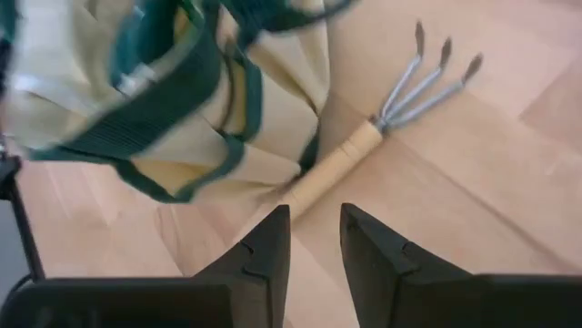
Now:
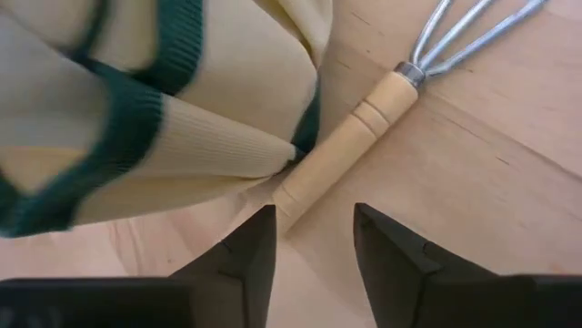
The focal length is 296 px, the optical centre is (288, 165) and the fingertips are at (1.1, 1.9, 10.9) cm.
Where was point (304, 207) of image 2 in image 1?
[304, 206]
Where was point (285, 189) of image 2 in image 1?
[293, 194]
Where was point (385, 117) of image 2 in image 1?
[359, 151]
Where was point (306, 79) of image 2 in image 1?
[311, 123]
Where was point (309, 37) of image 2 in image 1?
[314, 100]
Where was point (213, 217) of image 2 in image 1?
[238, 212]
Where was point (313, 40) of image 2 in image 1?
[316, 101]
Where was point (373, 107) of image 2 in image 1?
[352, 144]
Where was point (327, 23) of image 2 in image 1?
[326, 90]
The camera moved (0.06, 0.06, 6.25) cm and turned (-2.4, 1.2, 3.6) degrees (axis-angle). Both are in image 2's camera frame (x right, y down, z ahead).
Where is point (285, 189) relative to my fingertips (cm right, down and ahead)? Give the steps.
Match in image 1: (293, 194)
Lens distortion: small
Without the rotation = (293, 194) rotated by (2.4, -1.2, -3.6) degrees = (288, 181)
Disparity in y = 181 - 189 = -8 px, too small to triangulate
Depth ≈ 12.7 cm
Right of the camera = (x - centre x) * depth / focal length = (285 - 288) * 12.7 / 296 = -0.1 cm
Down from the camera = (y - centre y) * depth / focal length = (189 - 165) * 12.7 / 296 = 1.0 cm
Offset = (right, down, depth) - fingertips = (-0.1, 1.0, 12.7) - (1.1, 1.9, 10.9) = (-1.2, -0.9, 1.8) cm
Would closing now pinch that exact spot? no
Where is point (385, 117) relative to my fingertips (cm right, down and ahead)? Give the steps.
Match in image 1: (359, 151)
Lens distortion: small
Without the rotation = (359, 151) rotated by (2.4, -1.2, -3.6) degrees = (351, 134)
Disparity in x = 351 - 385 = -34 px
Pixels from centre = 351 - 288 = 63 px
Depth = (focal length * move right - pixels from centre * move ahead) / disparity = (296 * 0.06 - 63 * 6.25) / (-34) = (17.76 - 393.75) / (-34) = -375.99 / (-34) = 11.1 cm
Right of the camera = (x - centre x) * depth / focal length = (385 - 288) * 11.1 / 296 = 3.6 cm
Down from the camera = (y - centre y) * depth / focal length = (117 - 165) * 11.1 / 296 = -1.8 cm
Offset = (right, down, depth) - fingertips = (3.6, -1.8, 11.1) - (1.1, 1.9, 10.9) = (2.5, -3.7, 0.2) cm
Would closing now pinch that exact spot? no
